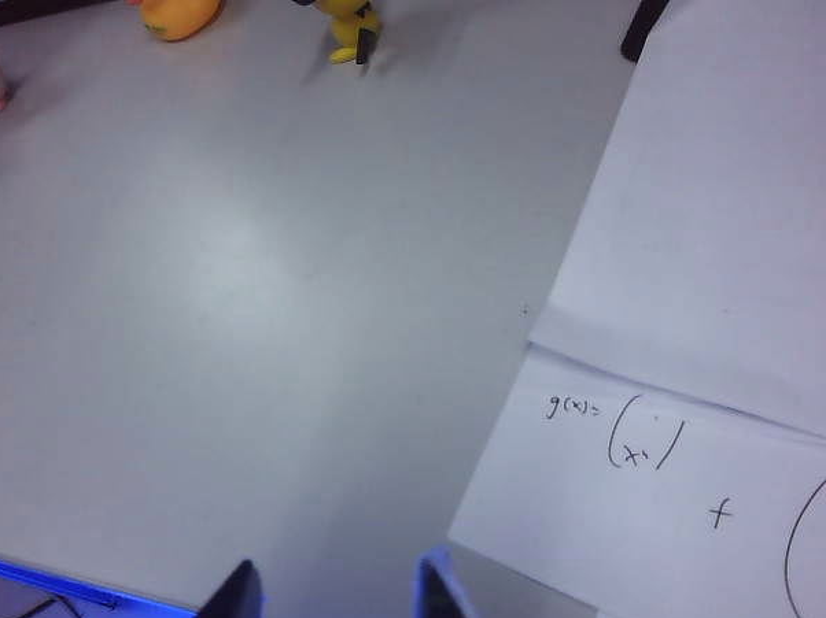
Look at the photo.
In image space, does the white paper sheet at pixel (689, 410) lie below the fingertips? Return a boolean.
False
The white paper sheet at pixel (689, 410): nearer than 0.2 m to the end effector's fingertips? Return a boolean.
True
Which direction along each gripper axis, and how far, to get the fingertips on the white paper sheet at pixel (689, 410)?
Right 0.086 m; down 0.024 m; forward 0.070 m
